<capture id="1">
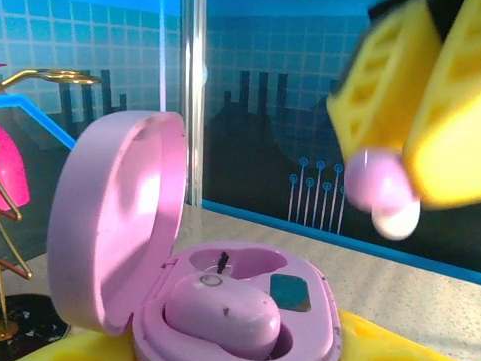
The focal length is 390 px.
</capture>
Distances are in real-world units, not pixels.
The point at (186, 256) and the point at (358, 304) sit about 20.6 inches from each other.
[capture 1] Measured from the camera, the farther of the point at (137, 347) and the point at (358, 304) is the point at (358, 304).
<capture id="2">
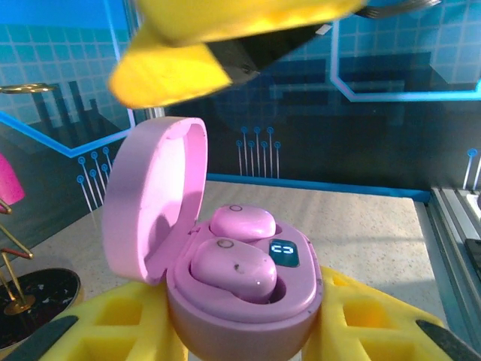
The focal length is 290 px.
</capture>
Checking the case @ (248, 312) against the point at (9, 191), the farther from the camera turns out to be the point at (9, 191).
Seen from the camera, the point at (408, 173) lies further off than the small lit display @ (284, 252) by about 23.6 inches.
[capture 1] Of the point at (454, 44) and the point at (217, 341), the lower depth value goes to the point at (217, 341).
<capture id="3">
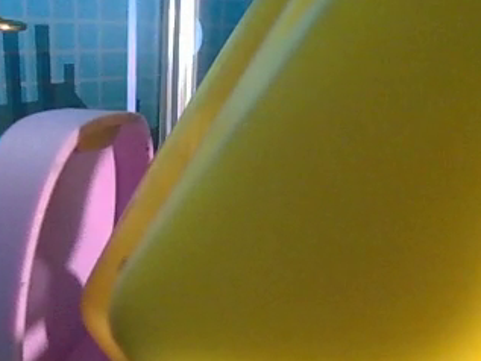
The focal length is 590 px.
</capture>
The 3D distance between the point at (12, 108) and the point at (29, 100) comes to 1.0 inches.
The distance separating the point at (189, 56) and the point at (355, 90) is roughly 33.2 inches.
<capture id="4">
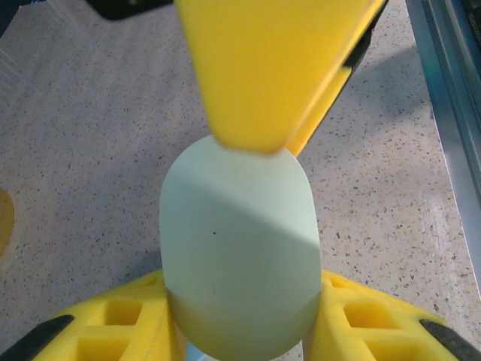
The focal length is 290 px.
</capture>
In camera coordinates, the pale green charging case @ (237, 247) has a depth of 2.7 inches.
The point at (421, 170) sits 10.4 inches from the camera.
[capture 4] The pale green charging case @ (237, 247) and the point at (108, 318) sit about 1.4 inches from each other.
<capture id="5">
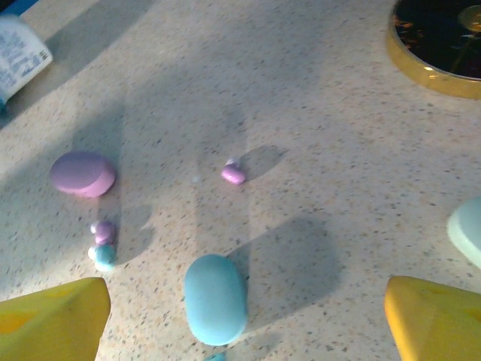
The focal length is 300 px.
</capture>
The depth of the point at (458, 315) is 2.6 inches.
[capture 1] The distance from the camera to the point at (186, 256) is 3.7 inches.
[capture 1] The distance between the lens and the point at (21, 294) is 19.6 inches.
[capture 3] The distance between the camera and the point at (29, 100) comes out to 26.9 inches.
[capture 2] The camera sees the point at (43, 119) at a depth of 22.9 inches.
